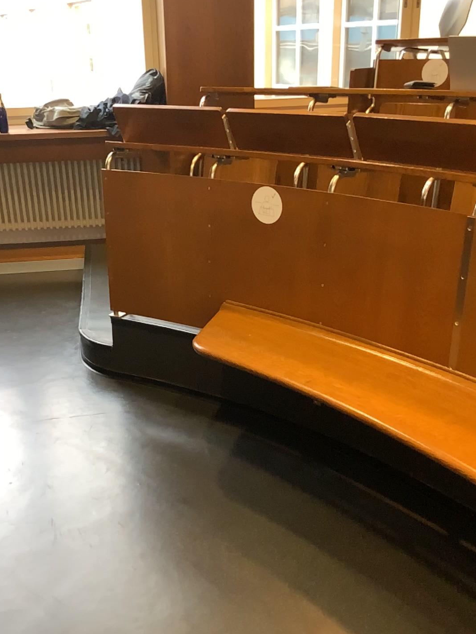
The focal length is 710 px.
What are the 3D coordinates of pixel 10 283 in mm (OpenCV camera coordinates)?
(-1548, -232, 4772)

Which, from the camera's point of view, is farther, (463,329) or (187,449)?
(187,449)

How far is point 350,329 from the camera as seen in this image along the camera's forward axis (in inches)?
101

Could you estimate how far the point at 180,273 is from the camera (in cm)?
301

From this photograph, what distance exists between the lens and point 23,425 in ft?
9.69

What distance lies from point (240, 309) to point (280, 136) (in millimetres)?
682

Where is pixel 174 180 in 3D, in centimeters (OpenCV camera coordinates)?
(-26, -56, 292)

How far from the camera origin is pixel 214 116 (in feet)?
9.43

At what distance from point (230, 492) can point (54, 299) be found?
2.37 meters

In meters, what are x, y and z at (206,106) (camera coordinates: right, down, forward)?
(-0.13, -0.86, 2.90)

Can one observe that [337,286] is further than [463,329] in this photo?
Yes

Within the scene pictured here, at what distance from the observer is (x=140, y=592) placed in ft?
6.70

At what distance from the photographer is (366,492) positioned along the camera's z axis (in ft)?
8.16

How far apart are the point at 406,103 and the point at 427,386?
61.7 inches

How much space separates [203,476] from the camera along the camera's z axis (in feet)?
8.58

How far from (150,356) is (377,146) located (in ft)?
4.69

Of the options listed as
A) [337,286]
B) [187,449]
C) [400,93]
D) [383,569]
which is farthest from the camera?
[400,93]

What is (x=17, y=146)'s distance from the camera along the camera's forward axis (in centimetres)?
474

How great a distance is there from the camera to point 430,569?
2.14 metres

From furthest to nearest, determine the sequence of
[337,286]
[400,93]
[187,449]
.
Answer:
[400,93] > [187,449] > [337,286]

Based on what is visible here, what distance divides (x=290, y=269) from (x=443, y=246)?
0.64 metres

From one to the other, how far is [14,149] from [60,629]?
11.8 feet
